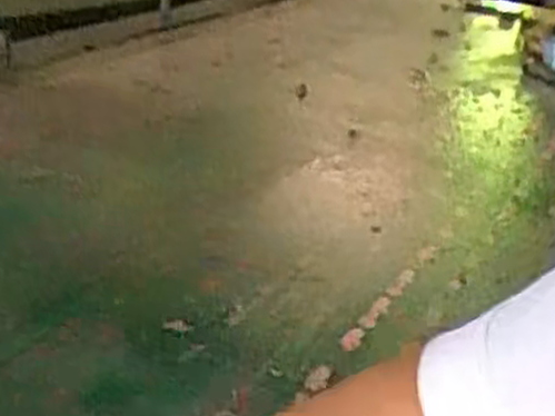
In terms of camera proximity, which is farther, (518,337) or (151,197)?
(151,197)

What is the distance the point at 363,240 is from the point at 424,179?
200mm

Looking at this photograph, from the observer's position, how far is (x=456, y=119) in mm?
1402

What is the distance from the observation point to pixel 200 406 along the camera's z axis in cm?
64.9

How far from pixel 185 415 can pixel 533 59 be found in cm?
140.5

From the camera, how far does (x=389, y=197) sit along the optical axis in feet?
3.428

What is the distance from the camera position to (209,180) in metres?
1.041

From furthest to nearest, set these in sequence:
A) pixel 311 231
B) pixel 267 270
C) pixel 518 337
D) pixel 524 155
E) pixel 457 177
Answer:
pixel 524 155, pixel 457 177, pixel 311 231, pixel 267 270, pixel 518 337

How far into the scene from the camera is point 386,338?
77.3cm

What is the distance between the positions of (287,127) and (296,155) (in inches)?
4.89

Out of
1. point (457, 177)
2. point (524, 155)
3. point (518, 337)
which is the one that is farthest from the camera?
point (524, 155)

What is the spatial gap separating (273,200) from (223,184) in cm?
7.0

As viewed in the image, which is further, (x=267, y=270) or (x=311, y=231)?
(x=311, y=231)

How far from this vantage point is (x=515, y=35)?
6.788 feet

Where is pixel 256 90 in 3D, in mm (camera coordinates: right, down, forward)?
(-35, -193, 1448)

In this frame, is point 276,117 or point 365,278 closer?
point 365,278

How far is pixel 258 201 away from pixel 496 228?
27.9 cm

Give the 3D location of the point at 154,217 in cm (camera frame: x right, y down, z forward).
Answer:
(-14.4, 1.1, 102.0)

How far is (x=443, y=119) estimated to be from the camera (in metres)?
1.394

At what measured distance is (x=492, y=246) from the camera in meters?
0.966

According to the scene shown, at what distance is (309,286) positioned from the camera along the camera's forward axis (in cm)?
84.0

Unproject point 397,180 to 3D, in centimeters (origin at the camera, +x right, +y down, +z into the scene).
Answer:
(14.9, -3.3, 108.1)

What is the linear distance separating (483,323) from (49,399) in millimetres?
406
